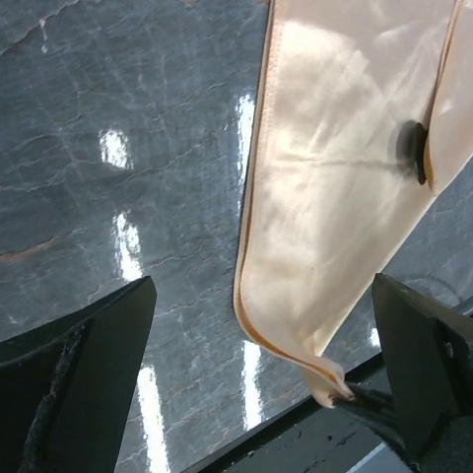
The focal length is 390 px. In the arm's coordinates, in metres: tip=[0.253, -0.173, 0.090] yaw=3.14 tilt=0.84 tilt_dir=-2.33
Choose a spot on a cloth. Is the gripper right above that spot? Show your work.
Cloth: pixel (356, 69)
Where the gripper would land: (171, 236)
Offset right in the picture ~ 0.140 m
Offset up in the picture ~ 0.093 m
Picture right, in the arm's axes = (cos(yaw), sin(yaw)) = (cos(3.14), sin(3.14)) = (-1.000, 0.002)
Picture up, in the arm's axes = (-sin(yaw), cos(yaw)) = (-0.002, -1.000)
Move = offset right * picture right + offset up * picture up = 0.140 * (-1.000, 0.002) + 0.093 * (-0.002, -1.000) = (-0.140, -0.093) m
New position = tip + move = (0.253, -0.173) + (-0.140, -0.093) = (0.113, -0.266) m
Distance to move = sqrt((-0.140)**2 + (-0.093)**2) = 0.168 m
Lined up (within 0.02 m)? 0.168 >= 0.02, so no
